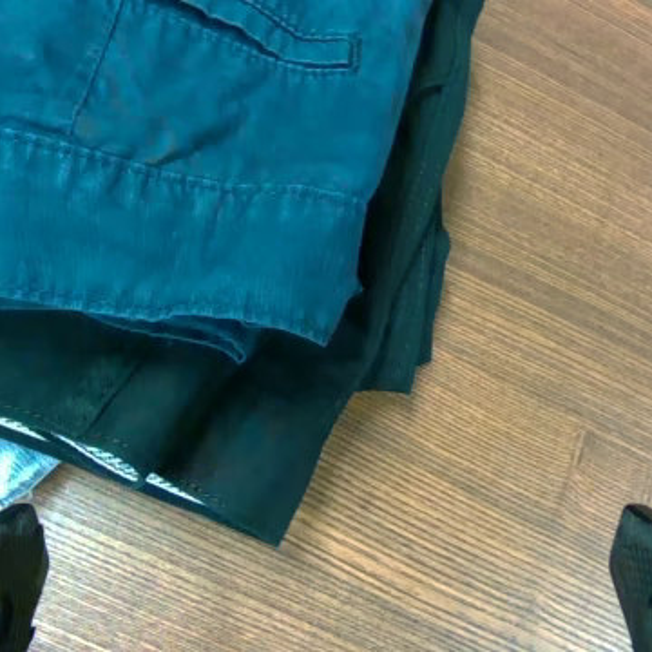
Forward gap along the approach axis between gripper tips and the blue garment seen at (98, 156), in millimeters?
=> 79 millimeters ahead.
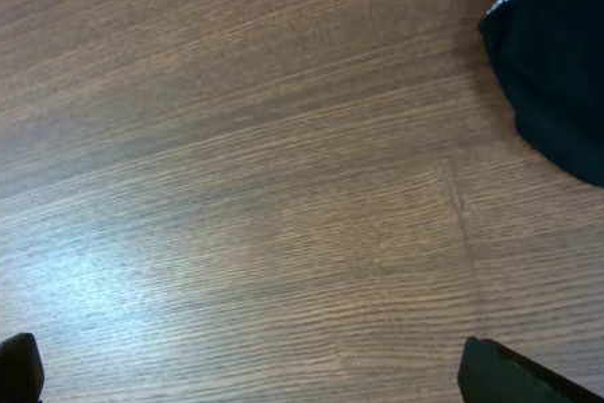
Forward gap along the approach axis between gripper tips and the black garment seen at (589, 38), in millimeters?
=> 142 millimeters ahead.
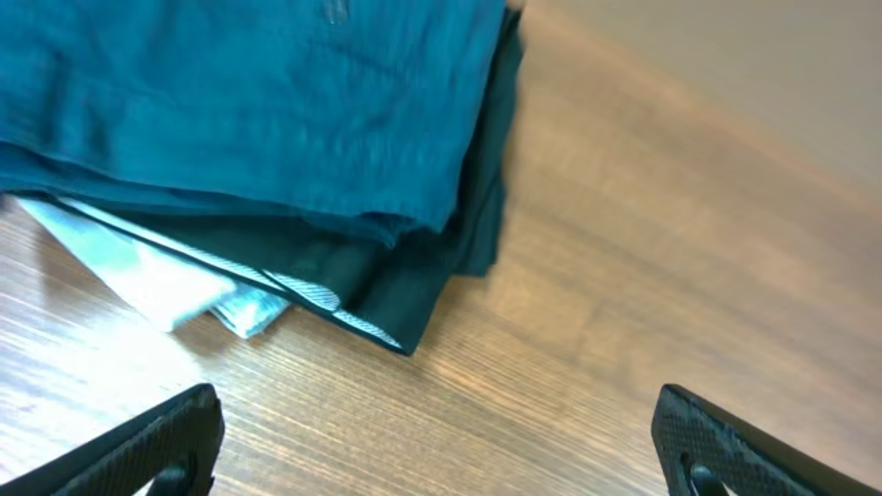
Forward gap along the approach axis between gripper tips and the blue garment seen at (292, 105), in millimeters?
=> 145 millimeters ahead.
